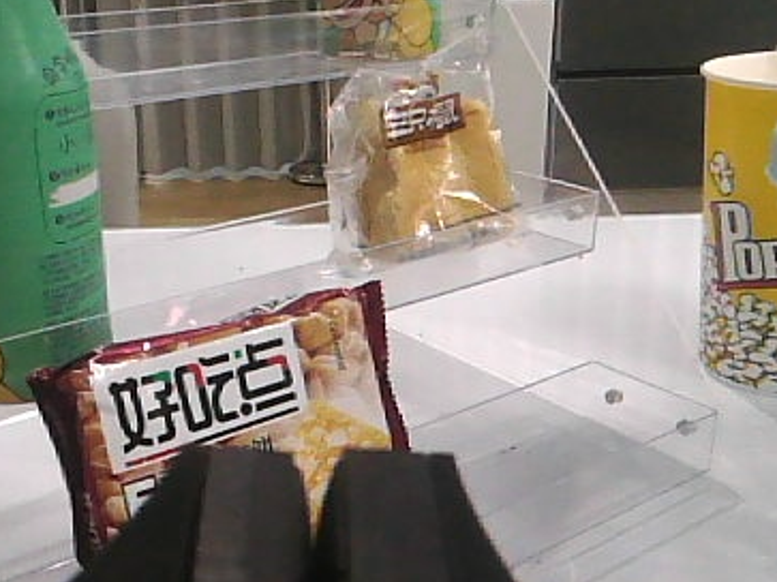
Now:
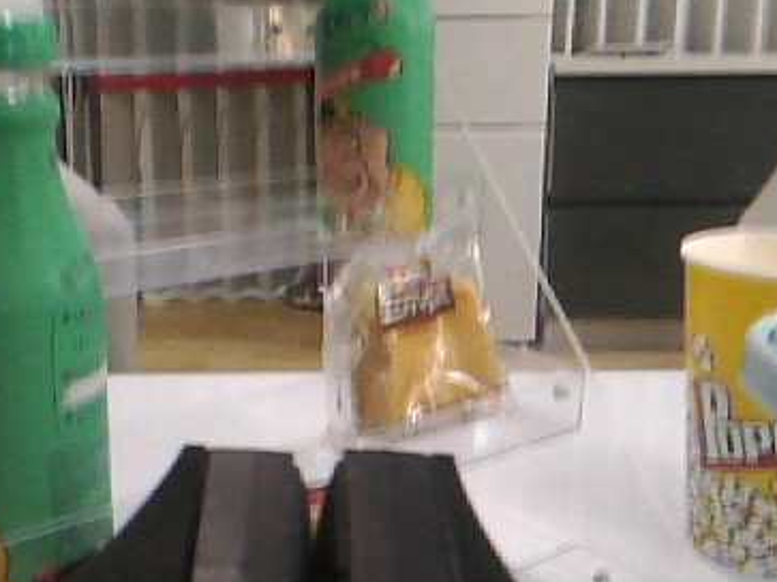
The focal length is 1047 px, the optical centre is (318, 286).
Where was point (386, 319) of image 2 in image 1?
[392, 134]
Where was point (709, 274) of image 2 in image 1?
[731, 87]
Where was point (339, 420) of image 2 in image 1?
[344, 240]
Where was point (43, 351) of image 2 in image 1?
[28, 145]
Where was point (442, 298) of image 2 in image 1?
[450, 115]
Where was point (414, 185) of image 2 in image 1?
[420, 3]
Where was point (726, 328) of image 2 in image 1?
[748, 144]
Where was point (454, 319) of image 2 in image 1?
[464, 138]
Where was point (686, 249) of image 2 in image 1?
[706, 68]
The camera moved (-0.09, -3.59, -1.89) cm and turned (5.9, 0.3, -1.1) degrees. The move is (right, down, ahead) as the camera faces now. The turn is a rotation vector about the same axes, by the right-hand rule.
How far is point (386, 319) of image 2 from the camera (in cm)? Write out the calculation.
Same point in image 1: (392, 134)
Lens distortion: small
Corrected for the turn = (392, 134) rotated by (-5.9, -0.3, 1.1) degrees = (388, 244)
Parallax in y = 244 - 319 = -75 px
Pixels from centre = 244 - 286 = -42 px
Depth = (focal length · move down - pixels from centre · move ahead) / parallax = (1047 · (-3.59) - (-42) · (-1.89)) / (-75) = (-3758.73 - 79.38) / (-75) = -3838.11 / (-75) = 51.2 cm
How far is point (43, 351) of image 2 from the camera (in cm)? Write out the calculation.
Same point in image 1: (28, 145)
Lens distortion: small
Corrected for the turn = (28, 145) rotated by (-5.9, -0.3, 1.1) degrees = (26, 248)
Parallax in y = 248 - 351 = -103 px
Pixels from centre = 248 - 286 = -38 px
Depth = (focal length · move down - pixels from centre · move ahead) / parallax = (1047 · (-3.59) - (-38) · (-1.89)) / (-103) = (-3758.73 - 71.82) / (-103) = -3830.55 / (-103) = 37.2 cm
